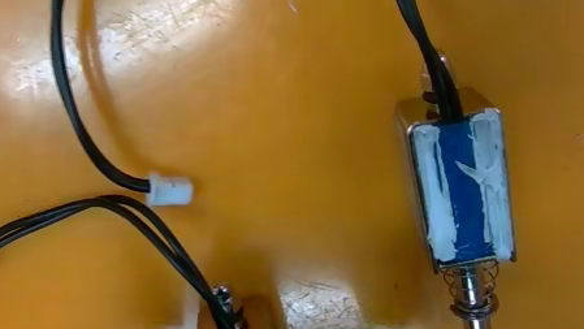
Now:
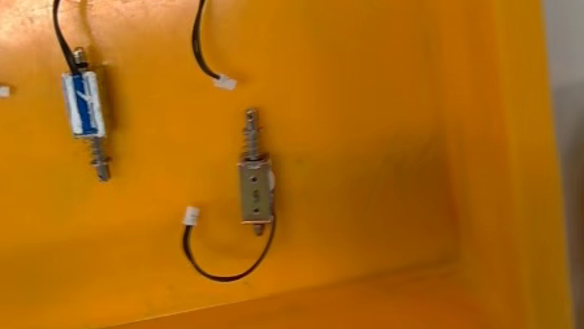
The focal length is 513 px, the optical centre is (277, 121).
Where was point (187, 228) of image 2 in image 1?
out of view
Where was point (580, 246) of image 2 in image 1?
out of view
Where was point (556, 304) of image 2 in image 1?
out of view
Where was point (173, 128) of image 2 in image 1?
out of view
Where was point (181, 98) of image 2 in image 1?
out of view
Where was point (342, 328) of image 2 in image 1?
out of view
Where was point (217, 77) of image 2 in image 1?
out of view
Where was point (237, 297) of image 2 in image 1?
out of view
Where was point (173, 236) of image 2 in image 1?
out of view
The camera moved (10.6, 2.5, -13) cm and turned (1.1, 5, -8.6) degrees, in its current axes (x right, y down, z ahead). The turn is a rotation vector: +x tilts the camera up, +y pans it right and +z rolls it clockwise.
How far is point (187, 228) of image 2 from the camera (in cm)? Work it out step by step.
Same point in image 1: out of view, so can't triangulate
Estimated depth ≈ 24.1 cm
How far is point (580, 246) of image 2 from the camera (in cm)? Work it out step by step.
Same point in image 1: out of view, so can't triangulate
Estimated depth ≈ 25.3 cm
